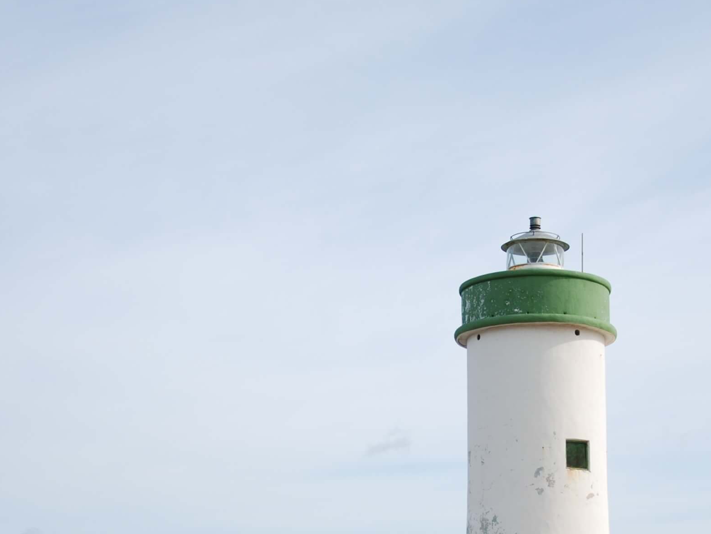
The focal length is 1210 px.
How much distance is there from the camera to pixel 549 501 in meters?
18.3

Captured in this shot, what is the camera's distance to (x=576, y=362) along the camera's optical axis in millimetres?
18910

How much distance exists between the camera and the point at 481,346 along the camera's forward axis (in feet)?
63.5

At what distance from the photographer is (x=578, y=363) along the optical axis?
745 inches

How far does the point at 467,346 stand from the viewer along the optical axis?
65.2 ft

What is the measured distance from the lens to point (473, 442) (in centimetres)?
1923

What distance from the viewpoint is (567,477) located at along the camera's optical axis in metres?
18.4

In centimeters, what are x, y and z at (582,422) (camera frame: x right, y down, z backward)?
(358, 245, -1873)

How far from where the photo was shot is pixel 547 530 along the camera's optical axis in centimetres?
1821

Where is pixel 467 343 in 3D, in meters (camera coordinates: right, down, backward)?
(1.85, 1.27, -19.81)

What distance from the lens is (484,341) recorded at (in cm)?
1932
